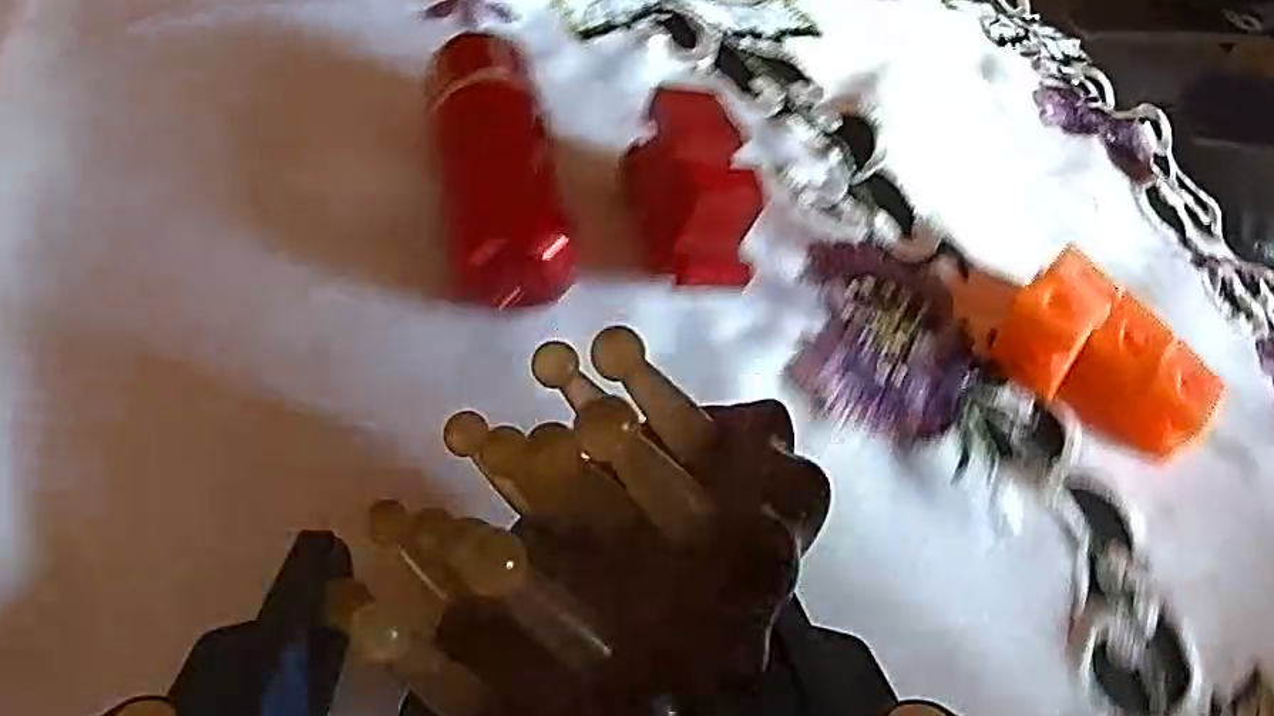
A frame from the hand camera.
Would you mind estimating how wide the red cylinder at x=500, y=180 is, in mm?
Approximately 23 mm

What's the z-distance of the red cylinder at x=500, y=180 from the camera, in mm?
Approximately 170 mm

